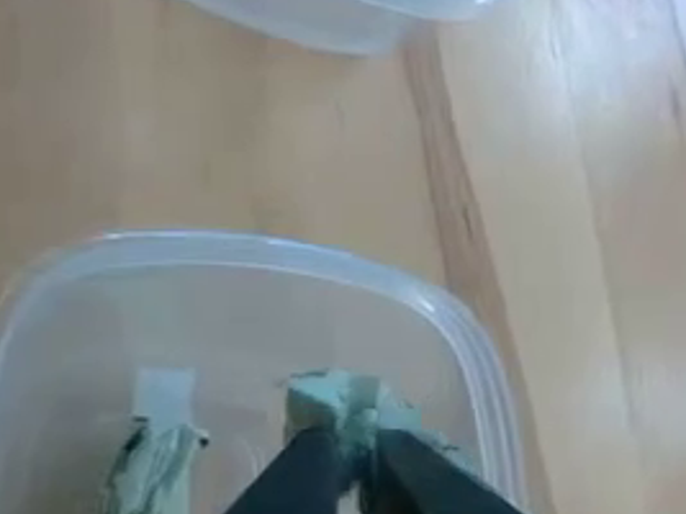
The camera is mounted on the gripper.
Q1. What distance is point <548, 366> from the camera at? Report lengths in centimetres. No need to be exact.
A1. roughly 22 cm

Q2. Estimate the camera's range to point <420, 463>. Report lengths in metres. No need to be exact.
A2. roughly 0.09 m

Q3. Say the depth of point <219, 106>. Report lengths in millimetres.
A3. roughly 191 mm

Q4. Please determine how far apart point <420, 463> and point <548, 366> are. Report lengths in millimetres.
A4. roughly 131 mm

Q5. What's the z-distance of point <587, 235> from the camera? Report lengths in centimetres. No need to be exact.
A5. roughly 24 cm

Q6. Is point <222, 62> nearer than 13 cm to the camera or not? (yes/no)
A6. no

